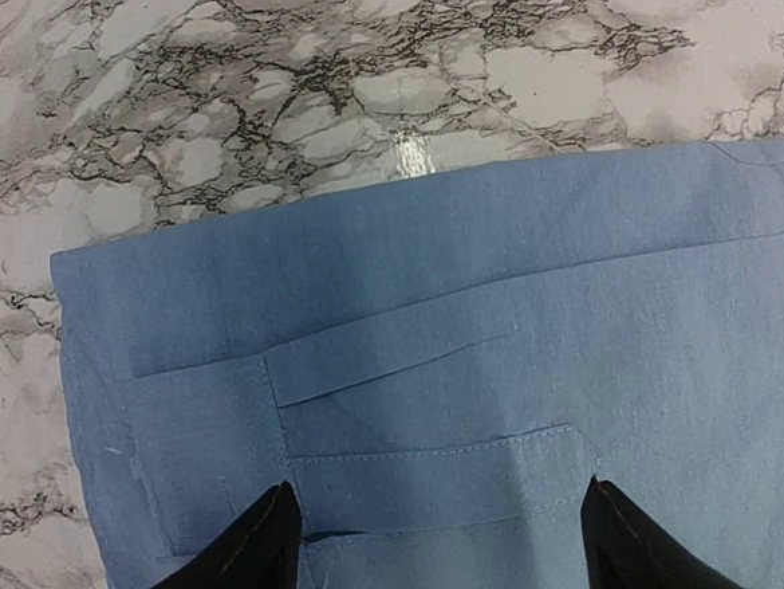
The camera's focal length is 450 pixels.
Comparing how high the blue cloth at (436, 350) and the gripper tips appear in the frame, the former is higher.
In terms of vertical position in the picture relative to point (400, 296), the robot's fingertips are further down.
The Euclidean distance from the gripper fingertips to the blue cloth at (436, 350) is 7.9 cm.
